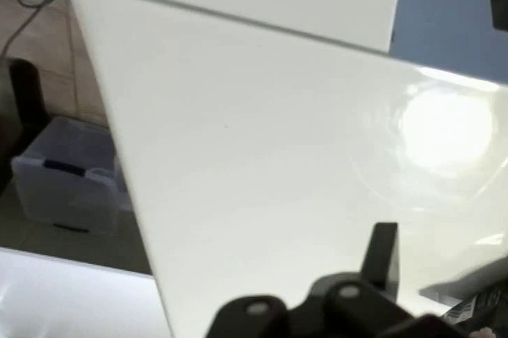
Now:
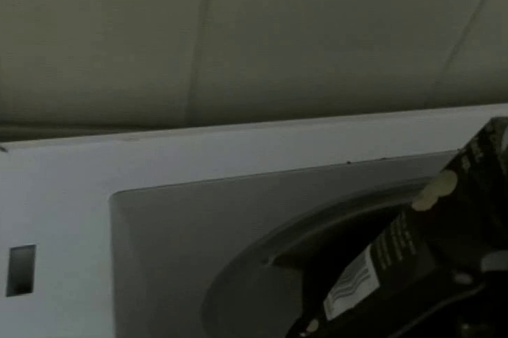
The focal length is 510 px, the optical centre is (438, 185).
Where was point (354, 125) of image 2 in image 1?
out of view
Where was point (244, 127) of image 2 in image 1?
out of view
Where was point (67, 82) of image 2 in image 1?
out of view
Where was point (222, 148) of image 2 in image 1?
out of view
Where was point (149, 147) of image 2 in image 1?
out of view
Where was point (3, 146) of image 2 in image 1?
out of view
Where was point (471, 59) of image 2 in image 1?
out of view
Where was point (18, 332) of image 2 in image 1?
out of view
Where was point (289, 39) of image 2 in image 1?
out of view
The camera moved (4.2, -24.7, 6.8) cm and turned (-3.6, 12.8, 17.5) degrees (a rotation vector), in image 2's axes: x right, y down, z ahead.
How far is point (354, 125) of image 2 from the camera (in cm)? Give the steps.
In image 1: out of view, so can't triangulate
Estimated depth ~ 32.4 cm
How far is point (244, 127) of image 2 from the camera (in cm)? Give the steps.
In image 1: out of view, so can't triangulate
Estimated depth ~ 29.8 cm
